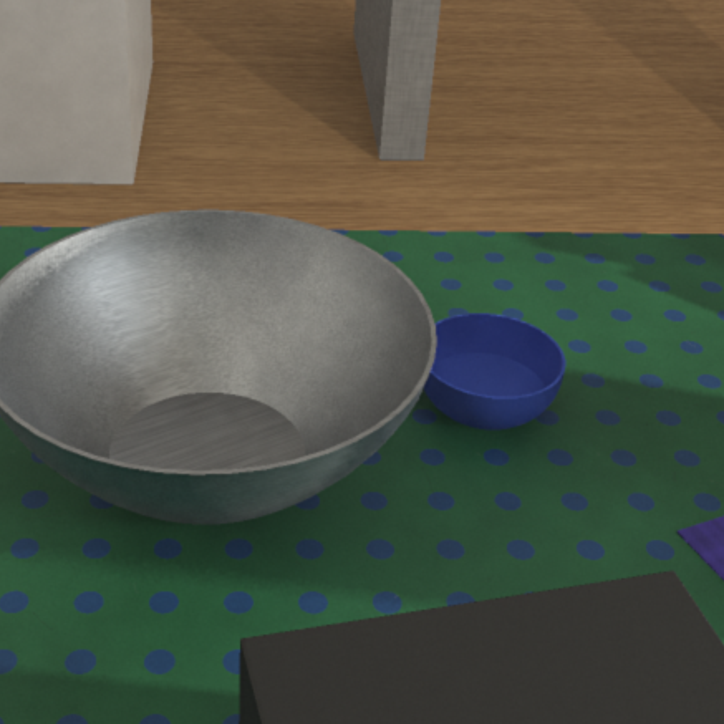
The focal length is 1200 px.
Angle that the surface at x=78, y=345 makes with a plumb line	39 degrees
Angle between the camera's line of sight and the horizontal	36 degrees
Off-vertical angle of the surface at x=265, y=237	18 degrees
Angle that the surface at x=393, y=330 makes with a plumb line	28 degrees
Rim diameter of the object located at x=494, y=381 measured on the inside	5.1 cm
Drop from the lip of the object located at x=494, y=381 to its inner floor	1.5 cm
